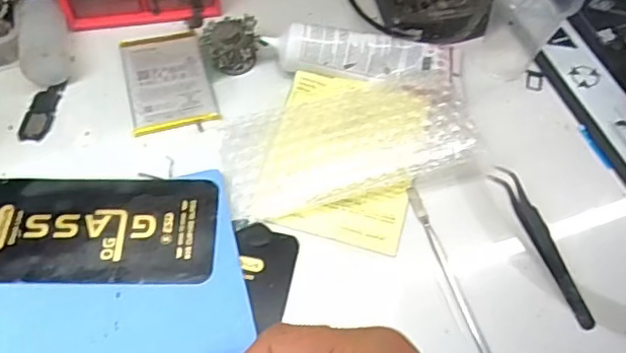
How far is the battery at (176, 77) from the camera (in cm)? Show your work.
Edges: (157, 36), (177, 127)
Actual span across the line of sight ≈ 7.3 cm
Apparent span = √((177 − 157)² + (127 − 36)²) = 93 px
Focal length ≈ 570 px
Distance = focal length × actual span ÷ apparent span = 570 × 7.3 ÷ 93 = 44.7 cm
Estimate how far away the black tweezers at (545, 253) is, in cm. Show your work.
Edges: (496, 167), (595, 325)
Actual span across the line of sight ≈ 12.4 cm
Apparent span = √((595 − 496)² + (325 − 167)²) = 186 px
Distance = focal length × actual span ÷ apparent span = 570 × 12.4 ÷ 186 = 38.0 cm
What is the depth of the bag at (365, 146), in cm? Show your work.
Edges: (223, 170), (469, 119)
Actual span across the line of sight ≈ 18.0 cm
Apparent span = √((469 − 223)² + (170 − 119)²) = 251 px
Distance = focal length × actual span ÷ apparent span = 570 × 18.0 ÷ 251 = 40.9 cm
